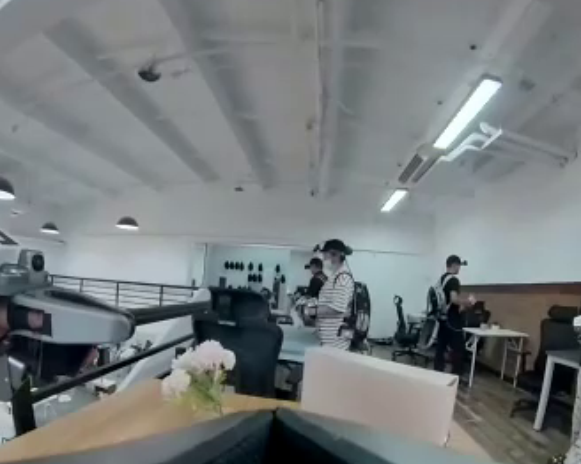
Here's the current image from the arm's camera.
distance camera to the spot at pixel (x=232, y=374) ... 1.21m
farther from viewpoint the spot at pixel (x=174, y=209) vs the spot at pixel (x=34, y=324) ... the spot at pixel (x=174, y=209)
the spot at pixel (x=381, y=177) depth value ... 5.28m
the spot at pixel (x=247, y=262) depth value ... 5.34m
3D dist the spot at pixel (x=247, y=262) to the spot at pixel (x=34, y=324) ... 5.26m
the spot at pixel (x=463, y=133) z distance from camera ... 2.61m
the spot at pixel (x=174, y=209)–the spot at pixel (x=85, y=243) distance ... 2.42m
